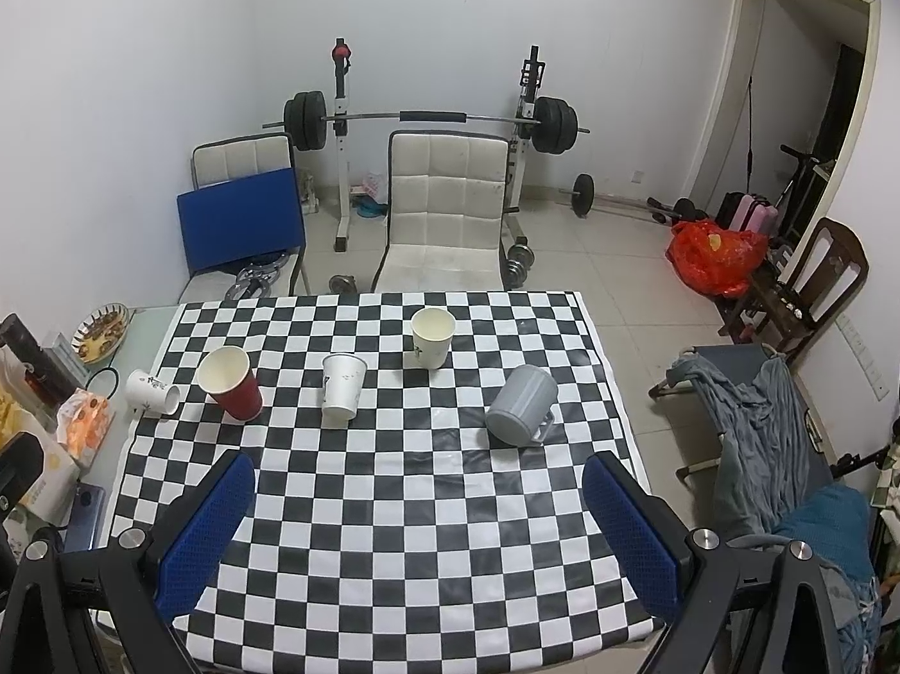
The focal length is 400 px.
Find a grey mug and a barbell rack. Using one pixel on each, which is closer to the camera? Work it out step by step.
Grey mug: pixel (520, 404), depth ≈ 56.0 cm
Barbell rack: pixel (420, 117), depth ≈ 178.8 cm
Comparison: 56.0 < 178.8
Answer: grey mug
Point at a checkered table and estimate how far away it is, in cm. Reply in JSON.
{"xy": [394, 521], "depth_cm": 51.9}
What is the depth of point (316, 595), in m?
0.440
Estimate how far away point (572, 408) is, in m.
0.643
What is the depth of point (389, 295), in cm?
81.5
